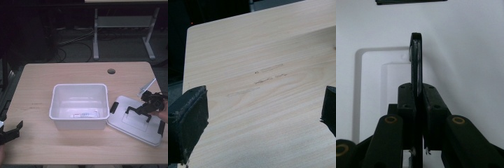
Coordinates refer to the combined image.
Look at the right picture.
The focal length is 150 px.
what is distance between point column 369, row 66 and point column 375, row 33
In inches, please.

1.4

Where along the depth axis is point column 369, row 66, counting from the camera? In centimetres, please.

13.1

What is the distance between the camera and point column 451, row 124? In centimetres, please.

6.8

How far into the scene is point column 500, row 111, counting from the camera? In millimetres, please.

128

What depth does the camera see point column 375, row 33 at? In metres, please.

0.143

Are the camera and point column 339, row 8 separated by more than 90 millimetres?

Yes

